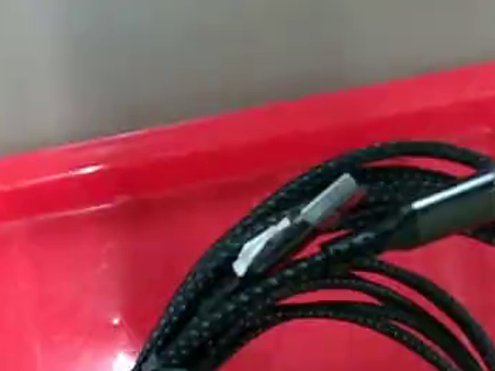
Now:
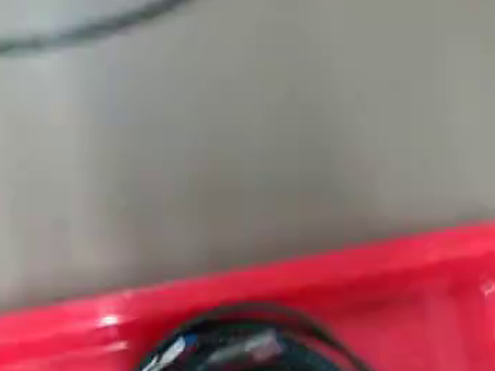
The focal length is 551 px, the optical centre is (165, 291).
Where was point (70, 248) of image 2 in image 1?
[58, 91]
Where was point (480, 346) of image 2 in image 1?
out of view
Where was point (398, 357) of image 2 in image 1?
hidden
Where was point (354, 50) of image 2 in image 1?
out of view
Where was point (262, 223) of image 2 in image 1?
[279, 61]
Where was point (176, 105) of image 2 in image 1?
out of view
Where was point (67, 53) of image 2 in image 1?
out of view
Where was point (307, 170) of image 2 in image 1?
out of view
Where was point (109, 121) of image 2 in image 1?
out of view
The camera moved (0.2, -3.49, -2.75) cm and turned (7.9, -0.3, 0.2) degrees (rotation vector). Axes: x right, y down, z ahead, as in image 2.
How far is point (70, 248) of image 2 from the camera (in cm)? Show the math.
Match in image 1: (58, 91)
Lens distortion: small
Without the rotation = (58, 91) rotated by (-7.9, 0.3, -0.2) degrees = (65, 174)
Shift in y = 174 - 248 = -74 px
Pixels from centre = 174 - 291 = -117 px
Depth = (focal length * move down - pixels from centre * move ahead) / shift = (551 * (-3.49) - (-117) * (-2.75)) / (-74) = (-1922.99 - 321.75) / (-74) = -2244.74 / (-74) = 30.3 cm
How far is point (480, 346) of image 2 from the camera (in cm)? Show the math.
Match in image 1: out of view, so can't triangulate
Depth by eye ~ 29.0 cm
